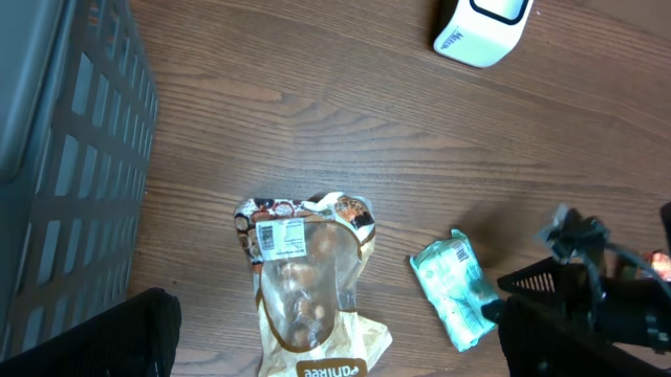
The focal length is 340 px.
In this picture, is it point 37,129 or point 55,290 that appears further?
point 55,290

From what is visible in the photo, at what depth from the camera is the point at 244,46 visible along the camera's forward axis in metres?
0.376

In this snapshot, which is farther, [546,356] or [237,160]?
[237,160]

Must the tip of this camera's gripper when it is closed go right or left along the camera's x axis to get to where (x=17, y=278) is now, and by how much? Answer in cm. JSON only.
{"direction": "left", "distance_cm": 10.9}

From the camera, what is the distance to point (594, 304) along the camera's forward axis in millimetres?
300

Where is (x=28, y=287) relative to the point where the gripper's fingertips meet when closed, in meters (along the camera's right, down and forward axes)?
(-0.114, 0.003, 0.030)

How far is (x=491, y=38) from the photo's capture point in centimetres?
38.9

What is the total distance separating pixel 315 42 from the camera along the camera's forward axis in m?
0.397

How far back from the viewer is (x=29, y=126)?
115mm

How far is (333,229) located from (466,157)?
0.198 metres

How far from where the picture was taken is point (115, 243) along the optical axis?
0.249 m

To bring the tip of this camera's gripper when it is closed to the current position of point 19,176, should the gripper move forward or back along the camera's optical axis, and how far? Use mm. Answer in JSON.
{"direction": "forward", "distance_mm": 19}

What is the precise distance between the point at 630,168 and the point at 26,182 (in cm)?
67.5

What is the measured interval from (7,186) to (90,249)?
0.089 m

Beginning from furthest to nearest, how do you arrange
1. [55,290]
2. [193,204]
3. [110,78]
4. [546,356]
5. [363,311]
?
[363,311] → [193,204] → [110,78] → [55,290] → [546,356]

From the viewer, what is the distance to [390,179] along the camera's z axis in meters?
0.408

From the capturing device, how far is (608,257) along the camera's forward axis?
0.477m

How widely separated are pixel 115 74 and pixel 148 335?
0.532ft

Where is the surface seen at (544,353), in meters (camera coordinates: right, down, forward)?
(0.047, 0.038, 0.077)

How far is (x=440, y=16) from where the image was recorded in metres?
0.433

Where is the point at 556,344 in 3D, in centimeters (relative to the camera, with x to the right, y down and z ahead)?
(4.8, 3.4, 7.3)

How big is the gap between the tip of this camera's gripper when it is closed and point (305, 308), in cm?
29.6

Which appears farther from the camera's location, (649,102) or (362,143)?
(649,102)

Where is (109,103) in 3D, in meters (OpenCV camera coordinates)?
(-0.125, -0.047, 0.184)

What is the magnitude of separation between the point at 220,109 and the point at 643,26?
65.5 centimetres

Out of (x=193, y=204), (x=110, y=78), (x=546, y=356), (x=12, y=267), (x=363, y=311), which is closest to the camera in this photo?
(x=546, y=356)

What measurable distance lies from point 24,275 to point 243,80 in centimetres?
29.4
